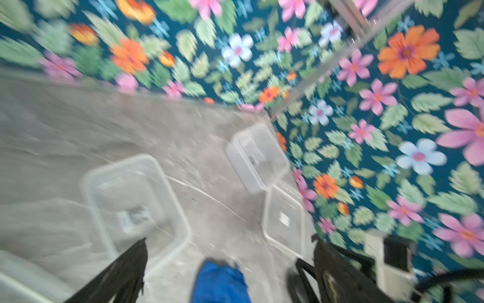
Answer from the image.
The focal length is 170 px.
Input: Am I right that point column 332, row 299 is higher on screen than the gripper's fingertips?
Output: no
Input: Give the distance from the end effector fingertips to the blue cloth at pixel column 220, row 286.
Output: approximately 32.4 cm
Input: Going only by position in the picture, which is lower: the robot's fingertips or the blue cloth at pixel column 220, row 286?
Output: the blue cloth at pixel column 220, row 286
